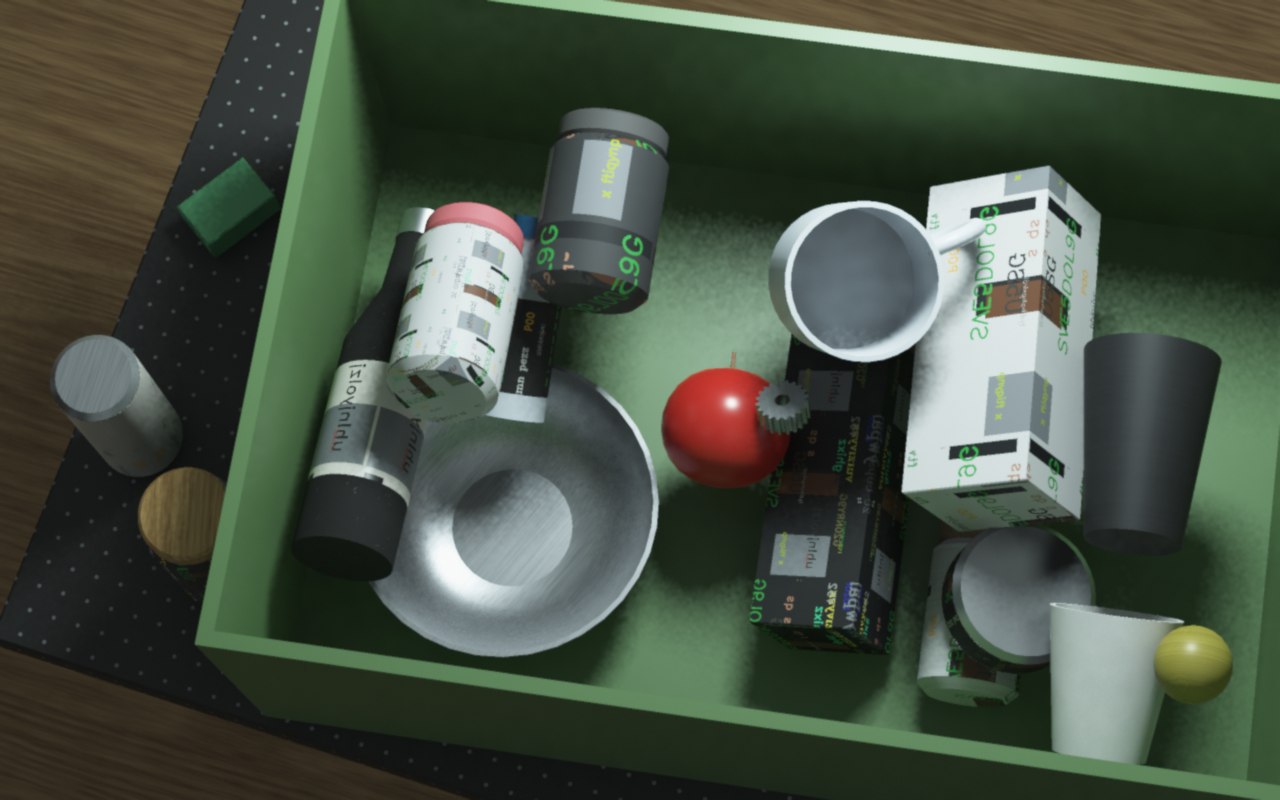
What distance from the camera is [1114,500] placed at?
5.069ft

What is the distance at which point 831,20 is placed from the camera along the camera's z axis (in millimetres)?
2495

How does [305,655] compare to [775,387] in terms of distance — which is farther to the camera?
[775,387]

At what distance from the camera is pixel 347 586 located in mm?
1712

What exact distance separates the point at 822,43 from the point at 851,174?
0.651 feet

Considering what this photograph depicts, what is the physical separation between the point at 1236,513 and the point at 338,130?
1.947ft

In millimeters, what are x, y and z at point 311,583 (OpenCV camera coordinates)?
(-203, 113, 1713)

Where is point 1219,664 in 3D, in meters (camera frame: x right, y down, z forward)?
(0.314, 0.143, 1.502)

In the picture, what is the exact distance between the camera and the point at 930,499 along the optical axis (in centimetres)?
157.9

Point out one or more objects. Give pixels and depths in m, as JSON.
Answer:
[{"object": "gear", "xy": [783, 407], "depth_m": 1.594}, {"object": "ball", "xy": [1193, 664], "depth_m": 1.499}]

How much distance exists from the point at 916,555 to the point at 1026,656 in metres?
0.137

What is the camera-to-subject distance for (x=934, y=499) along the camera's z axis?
157.8 cm

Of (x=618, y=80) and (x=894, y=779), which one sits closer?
(x=894, y=779)

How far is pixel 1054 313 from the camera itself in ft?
5.199

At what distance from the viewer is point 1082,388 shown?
63.13 inches

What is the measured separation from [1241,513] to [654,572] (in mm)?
362

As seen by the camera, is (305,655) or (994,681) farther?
(994,681)

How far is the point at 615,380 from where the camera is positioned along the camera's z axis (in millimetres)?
1742
